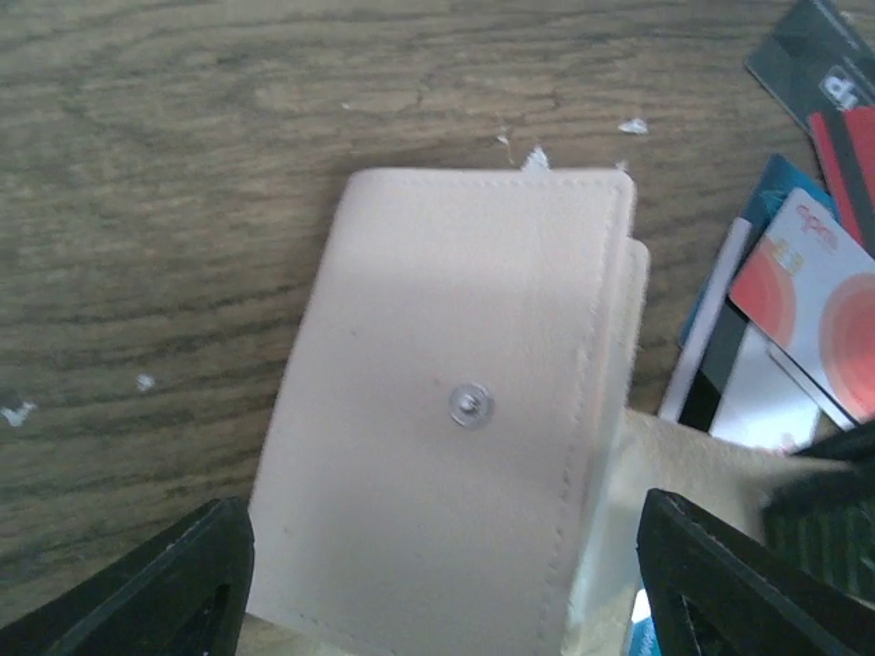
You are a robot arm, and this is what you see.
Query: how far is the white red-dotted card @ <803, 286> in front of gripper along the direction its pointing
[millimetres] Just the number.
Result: 100
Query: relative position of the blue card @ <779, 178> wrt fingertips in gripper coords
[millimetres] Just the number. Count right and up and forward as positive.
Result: 120, 42, 123
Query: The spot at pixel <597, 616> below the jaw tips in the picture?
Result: yes
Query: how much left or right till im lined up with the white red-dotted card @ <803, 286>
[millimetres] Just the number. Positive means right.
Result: 123
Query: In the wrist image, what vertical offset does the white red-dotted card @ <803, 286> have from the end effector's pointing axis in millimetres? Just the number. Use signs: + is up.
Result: 10
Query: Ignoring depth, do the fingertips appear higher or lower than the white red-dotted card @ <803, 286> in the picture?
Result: lower
